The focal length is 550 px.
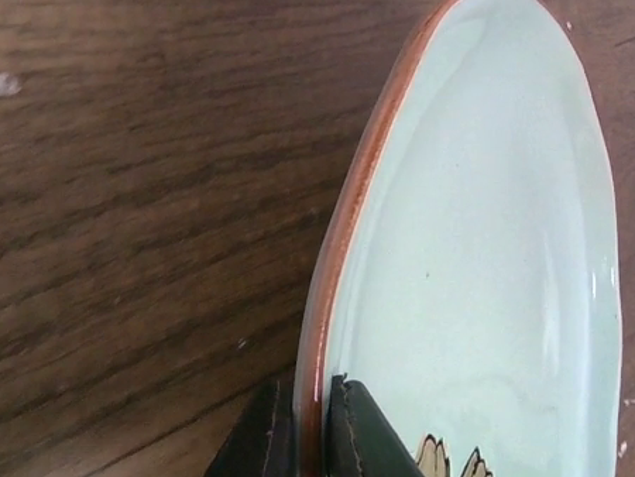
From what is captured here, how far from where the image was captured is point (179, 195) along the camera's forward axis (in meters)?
0.150

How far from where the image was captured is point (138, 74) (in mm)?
147

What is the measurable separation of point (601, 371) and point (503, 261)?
3.58 inches

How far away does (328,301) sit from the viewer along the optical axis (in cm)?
8.3

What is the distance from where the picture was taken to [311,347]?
0.271ft

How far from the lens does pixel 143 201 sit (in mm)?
143

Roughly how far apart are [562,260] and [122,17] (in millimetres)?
173

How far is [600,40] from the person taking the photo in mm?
317

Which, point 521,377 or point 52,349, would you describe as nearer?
point 52,349

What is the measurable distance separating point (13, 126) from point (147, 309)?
54mm

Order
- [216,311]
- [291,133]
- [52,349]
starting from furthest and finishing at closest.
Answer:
[291,133], [216,311], [52,349]

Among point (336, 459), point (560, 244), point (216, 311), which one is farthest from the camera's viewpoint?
point (560, 244)

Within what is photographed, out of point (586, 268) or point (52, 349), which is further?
point (586, 268)

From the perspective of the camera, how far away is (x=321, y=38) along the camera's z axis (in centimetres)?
18.8

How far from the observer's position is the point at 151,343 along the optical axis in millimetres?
140

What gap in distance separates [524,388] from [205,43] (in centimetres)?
15.5

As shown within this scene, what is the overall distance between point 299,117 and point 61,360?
0.328ft

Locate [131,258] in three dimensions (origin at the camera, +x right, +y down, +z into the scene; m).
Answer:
(-0.047, 0.005, 0.140)

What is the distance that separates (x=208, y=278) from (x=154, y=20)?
0.074 metres

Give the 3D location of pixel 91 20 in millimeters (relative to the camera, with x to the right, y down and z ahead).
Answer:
(-59, -57, 141)

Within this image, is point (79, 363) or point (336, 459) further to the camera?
point (79, 363)

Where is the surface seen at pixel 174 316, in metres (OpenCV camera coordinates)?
(-0.037, 0.020, 0.145)

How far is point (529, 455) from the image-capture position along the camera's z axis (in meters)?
0.195
